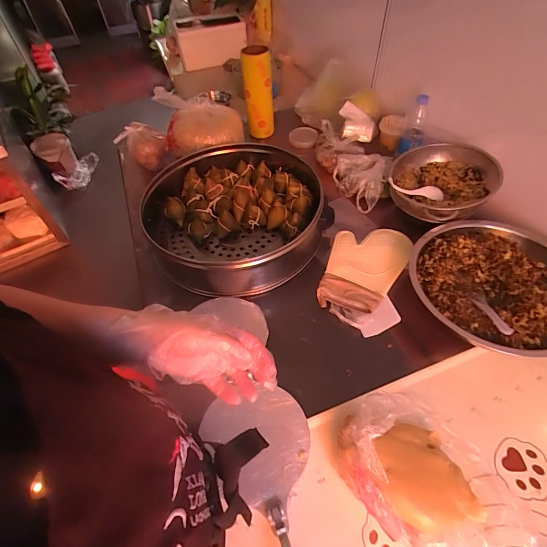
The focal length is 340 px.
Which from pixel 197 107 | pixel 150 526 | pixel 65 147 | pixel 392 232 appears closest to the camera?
pixel 150 526

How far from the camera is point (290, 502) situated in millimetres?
535

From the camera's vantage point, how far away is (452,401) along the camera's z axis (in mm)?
615

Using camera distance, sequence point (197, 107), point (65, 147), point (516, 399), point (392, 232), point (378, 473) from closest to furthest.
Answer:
point (378, 473)
point (516, 399)
point (392, 232)
point (197, 107)
point (65, 147)

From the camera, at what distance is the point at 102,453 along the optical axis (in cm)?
20.5

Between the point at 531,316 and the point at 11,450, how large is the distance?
2.443 feet

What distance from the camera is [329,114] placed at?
1.110 meters

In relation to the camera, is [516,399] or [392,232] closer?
[516,399]

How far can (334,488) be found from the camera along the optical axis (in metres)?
0.547

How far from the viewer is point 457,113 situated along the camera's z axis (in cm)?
89.6

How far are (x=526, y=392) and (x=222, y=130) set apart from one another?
0.973m

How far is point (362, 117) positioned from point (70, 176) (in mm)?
1955

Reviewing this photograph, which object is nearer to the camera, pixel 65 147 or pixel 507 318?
pixel 507 318

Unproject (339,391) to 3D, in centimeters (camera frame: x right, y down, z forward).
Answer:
(12.7, 22.7, 64.9)

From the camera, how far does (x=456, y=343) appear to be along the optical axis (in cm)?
67.2

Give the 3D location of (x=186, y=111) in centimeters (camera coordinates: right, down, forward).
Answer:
(-26.1, -48.7, 101.0)

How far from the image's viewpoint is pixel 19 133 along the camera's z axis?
7.010ft

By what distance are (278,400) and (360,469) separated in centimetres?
18.3

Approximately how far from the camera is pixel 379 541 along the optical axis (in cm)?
49.9

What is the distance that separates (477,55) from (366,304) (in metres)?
0.800

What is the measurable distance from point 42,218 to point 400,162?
1.814 metres

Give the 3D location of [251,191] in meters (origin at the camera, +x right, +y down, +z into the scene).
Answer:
(-0.062, -0.235, 0.963)

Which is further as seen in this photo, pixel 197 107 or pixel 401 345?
pixel 197 107
